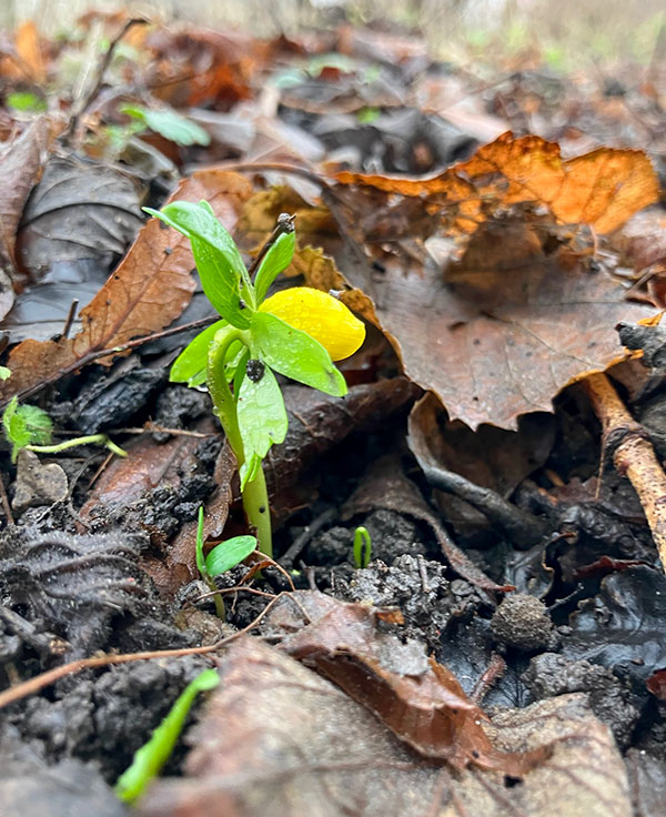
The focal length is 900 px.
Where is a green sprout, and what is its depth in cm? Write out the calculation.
Pixel: (259, 344)
Edge pixels: (209, 204), (272, 551)
Size in pixels = √((272 − 209)² + (551 − 204)²) = 353 px
Physical size ≈ 5.3 cm
Distance = focal length × physical size ÷ size in pixels = 900 × 5.3 ÷ 353 = 13.5 cm
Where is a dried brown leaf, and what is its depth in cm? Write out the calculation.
Pixel: (503, 322)
Edge pixels: (313, 279), (653, 315)
Size in pixels = √((653 − 313)² + (315 − 279)²) = 342 px
Physical size ≈ 6.6 cm
Distance = focal length × physical size ÷ size in pixels = 900 × 6.6 ÷ 342 = 17.4 cm
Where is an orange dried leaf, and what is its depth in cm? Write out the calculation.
Pixel: (532, 181)
Edge pixels: (339, 181), (658, 185)
Size in pixels = √((658 − 339)² + (185 − 181)²) = 319 px
Physical size ≈ 6.2 cm
Distance = focal length × physical size ÷ size in pixels = 900 × 6.2 ÷ 319 = 17.5 cm
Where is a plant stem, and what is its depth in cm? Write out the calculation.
Pixel: (233, 435)
Edge pixels: (218, 333), (271, 557)
Size in pixels = √((271 − 218)² + (557 − 333)²) = 230 px
Physical size ≈ 3.6 cm
Distance = focal length × physical size ÷ size in pixels = 900 × 3.6 ÷ 230 = 14.1 cm
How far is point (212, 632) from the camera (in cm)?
13.1
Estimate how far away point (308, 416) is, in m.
0.17
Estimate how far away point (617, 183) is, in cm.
17.5
